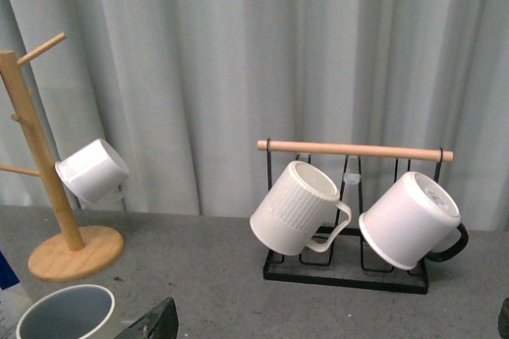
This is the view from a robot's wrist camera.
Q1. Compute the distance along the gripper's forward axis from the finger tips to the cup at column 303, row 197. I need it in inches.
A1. around 13.1 inches

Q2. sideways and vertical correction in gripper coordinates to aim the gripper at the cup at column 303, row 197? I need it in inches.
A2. 0.1 inches left and 5.4 inches down

